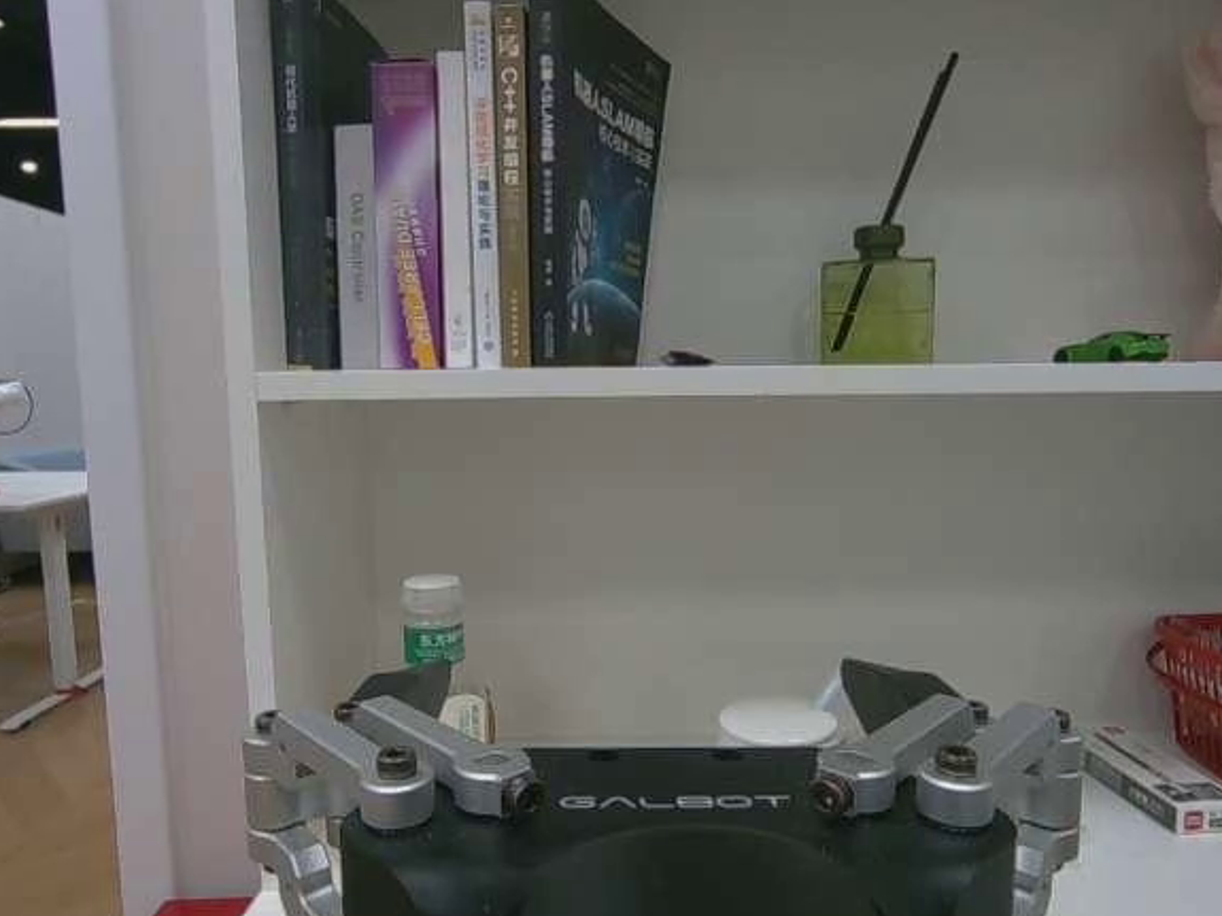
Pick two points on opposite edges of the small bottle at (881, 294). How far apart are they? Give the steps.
Physical span ≈ 8.9 cm
Opposite edges: (821, 294), (934, 294)
Apparent span = 934 - 821 = 113 px
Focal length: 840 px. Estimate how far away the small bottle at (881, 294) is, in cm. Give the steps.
Distance from the camera = focal length · physical span / apparent span = 840 · 8.9 / 113 = 66.2 cm
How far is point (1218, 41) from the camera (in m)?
0.664
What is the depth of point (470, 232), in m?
0.561
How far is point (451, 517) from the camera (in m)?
0.772
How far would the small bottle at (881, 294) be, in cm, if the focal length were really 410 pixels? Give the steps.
Distance from the camera = focal length · physical span / apparent span = 410 · 8.9 / 113 = 32.3 cm
